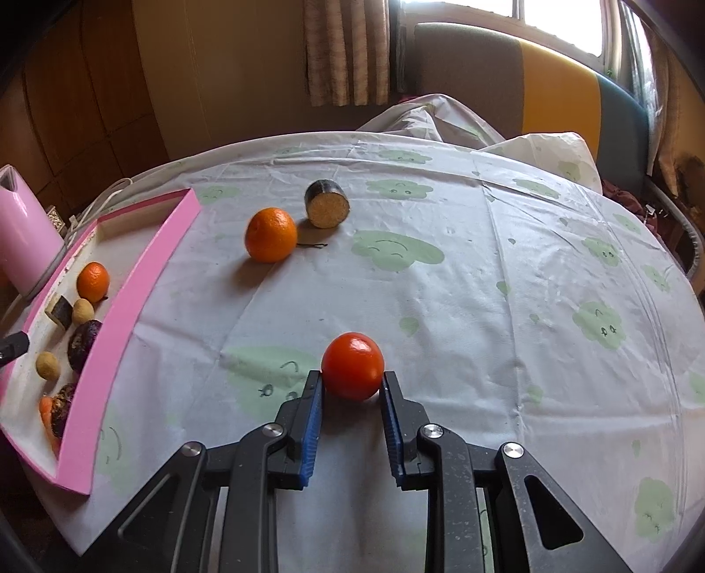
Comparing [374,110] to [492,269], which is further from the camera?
[374,110]

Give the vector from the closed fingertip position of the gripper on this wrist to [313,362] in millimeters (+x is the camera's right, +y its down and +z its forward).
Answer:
(-21, -8, 12)

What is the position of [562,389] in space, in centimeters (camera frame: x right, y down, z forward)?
(12.3, 4.7, 11.6)

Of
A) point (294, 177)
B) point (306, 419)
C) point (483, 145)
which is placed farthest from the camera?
point (483, 145)

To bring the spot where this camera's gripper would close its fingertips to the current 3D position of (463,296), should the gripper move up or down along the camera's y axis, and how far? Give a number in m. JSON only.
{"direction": "up", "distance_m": 0.043}

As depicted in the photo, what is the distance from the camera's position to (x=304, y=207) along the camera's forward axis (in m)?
0.240

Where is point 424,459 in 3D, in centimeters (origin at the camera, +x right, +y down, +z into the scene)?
(2.2, 4.6, 7.1)

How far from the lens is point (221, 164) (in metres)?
0.339

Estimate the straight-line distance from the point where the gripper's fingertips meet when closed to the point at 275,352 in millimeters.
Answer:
47

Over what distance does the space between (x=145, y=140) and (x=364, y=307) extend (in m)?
1.794

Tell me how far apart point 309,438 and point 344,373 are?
36mm

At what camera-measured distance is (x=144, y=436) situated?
109 millimetres

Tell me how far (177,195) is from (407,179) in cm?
25.9

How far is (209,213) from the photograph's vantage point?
255mm

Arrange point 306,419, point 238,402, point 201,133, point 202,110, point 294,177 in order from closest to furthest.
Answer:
1. point 306,419
2. point 238,402
3. point 294,177
4. point 202,110
5. point 201,133

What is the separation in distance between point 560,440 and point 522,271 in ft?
0.415

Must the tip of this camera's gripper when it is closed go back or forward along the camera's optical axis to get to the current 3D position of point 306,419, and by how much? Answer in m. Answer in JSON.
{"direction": "back", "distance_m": 0.044}

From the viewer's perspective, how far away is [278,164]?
0.311m

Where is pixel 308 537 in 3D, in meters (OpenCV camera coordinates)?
(-0.018, 0.097, 0.083)

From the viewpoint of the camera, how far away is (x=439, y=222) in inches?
8.50

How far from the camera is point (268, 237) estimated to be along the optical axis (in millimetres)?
174

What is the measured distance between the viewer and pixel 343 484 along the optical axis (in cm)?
10.0

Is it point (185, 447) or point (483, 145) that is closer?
point (185, 447)

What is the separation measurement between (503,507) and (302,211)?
9.85 inches

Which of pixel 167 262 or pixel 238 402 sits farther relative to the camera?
pixel 167 262

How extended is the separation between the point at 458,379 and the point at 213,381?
5.22 inches

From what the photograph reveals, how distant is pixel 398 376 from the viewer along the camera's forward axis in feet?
0.437
